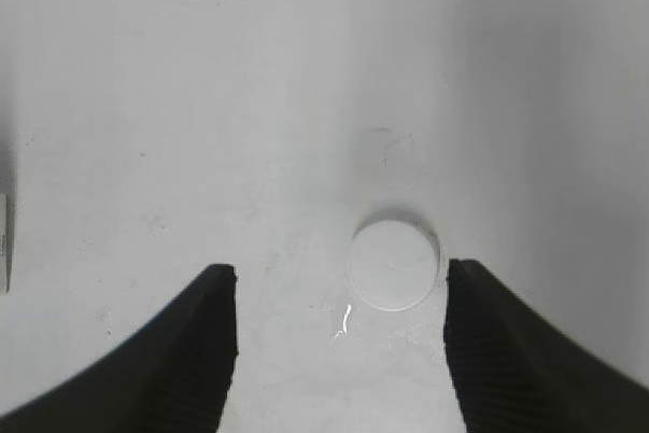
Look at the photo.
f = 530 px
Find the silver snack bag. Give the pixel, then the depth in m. I don't see the silver snack bag anywhere in the frame.
